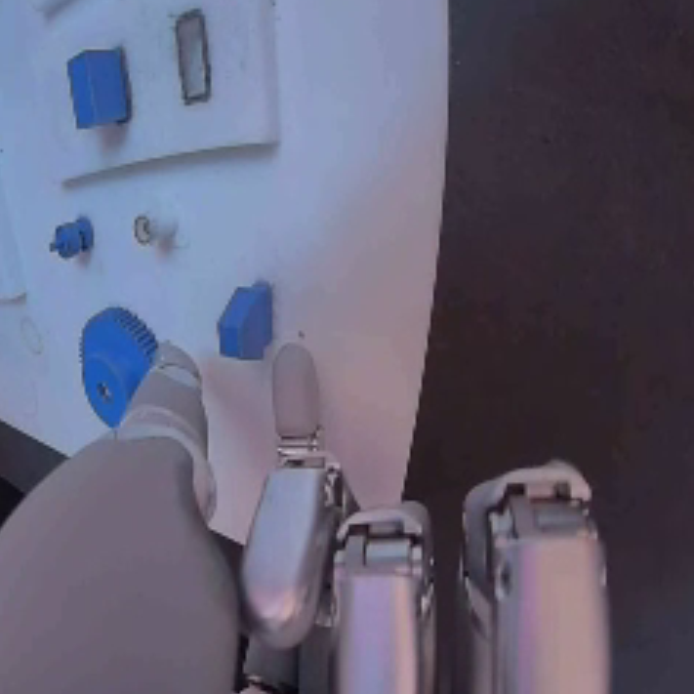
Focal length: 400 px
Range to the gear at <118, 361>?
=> Around 0.168 m.
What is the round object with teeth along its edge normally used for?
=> Transmitting rotation between machine parts
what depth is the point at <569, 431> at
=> Around 0.137 m.
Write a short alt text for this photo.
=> A robotic hand reaches over a white table scattered with blue parts.
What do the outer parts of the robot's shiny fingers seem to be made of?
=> Silver-coloured metal
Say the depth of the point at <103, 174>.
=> Around 0.152 m.
